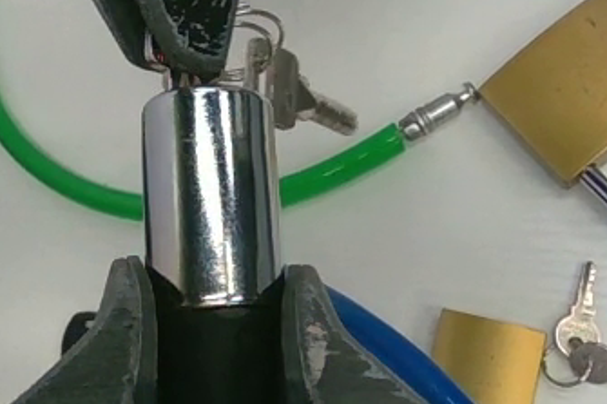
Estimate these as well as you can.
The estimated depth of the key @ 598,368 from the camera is 26.5 cm.
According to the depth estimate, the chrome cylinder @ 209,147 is 13.1 cm from the camera.
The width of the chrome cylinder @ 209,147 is 2.3 cm.
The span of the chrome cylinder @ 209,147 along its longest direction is 3.7 cm.
